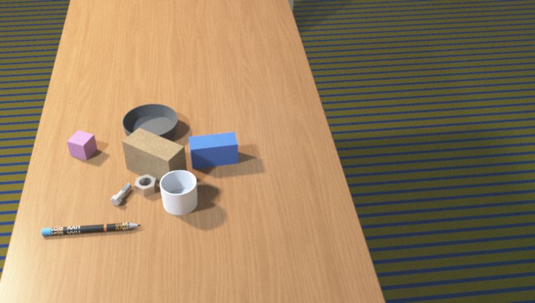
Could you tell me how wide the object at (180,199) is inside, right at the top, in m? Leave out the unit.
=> 0.054
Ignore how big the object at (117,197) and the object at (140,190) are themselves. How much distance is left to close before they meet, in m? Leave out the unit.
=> 0.007
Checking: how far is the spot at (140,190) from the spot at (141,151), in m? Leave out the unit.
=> 0.063
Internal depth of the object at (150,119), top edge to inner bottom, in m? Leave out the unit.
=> 0.024
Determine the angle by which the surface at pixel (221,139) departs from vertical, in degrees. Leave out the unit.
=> 90
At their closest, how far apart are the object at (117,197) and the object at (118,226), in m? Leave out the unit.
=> 0.044
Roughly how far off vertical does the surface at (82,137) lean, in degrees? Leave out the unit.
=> 90
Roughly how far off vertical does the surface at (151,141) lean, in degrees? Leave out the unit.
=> 90
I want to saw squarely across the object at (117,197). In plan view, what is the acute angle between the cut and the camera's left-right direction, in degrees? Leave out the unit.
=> 23
